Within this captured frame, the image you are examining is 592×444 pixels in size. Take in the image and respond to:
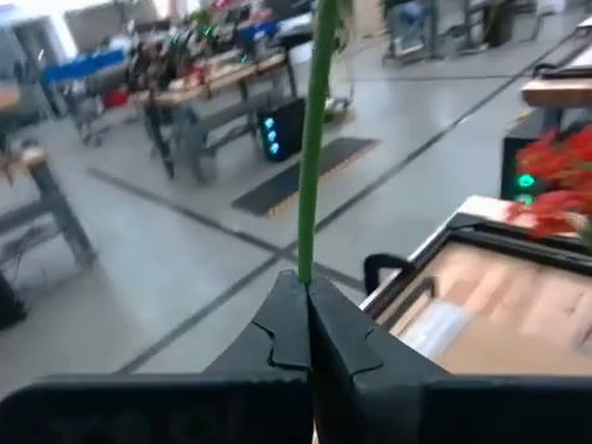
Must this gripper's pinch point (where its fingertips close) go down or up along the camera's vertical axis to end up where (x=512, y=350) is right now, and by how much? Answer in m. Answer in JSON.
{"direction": "down", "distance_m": 0.108}

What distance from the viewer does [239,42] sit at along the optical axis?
12.477 feet

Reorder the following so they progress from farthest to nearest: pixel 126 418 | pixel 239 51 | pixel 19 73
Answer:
pixel 19 73
pixel 239 51
pixel 126 418

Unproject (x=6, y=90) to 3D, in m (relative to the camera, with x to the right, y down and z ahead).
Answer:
(-3.215, -1.462, 4.222)

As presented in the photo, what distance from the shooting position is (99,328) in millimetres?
2123

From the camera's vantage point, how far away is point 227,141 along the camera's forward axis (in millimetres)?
3778

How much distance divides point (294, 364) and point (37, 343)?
2.58m

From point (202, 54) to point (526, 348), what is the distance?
3.98m

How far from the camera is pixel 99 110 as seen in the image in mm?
5309

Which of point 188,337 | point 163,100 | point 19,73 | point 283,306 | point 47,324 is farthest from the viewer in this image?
point 19,73

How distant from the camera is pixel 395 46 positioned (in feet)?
18.22

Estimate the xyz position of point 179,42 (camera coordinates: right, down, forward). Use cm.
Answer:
(-106.9, -164.2, 359.6)

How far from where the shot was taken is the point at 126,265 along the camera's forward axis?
8.631 feet

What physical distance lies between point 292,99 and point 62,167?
3175 mm

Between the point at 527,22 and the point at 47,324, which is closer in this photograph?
the point at 47,324

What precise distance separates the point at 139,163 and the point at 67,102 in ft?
5.23

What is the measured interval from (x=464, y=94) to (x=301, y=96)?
1.77 m

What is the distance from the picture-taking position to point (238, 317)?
78.58 inches

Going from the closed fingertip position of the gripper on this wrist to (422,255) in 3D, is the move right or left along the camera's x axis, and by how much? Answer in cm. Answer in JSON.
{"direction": "right", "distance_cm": 23.1}

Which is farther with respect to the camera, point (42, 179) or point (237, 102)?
point (237, 102)

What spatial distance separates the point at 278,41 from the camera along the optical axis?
12.599ft

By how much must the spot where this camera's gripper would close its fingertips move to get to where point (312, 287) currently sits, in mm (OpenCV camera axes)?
(1, -4, -15)

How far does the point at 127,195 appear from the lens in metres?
3.68

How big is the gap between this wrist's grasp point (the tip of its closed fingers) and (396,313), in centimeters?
60.3

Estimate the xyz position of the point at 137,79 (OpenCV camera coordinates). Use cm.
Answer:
(-148.6, -133.4, 365.3)

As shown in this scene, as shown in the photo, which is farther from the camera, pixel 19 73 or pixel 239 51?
pixel 19 73

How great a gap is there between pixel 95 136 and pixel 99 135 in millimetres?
56
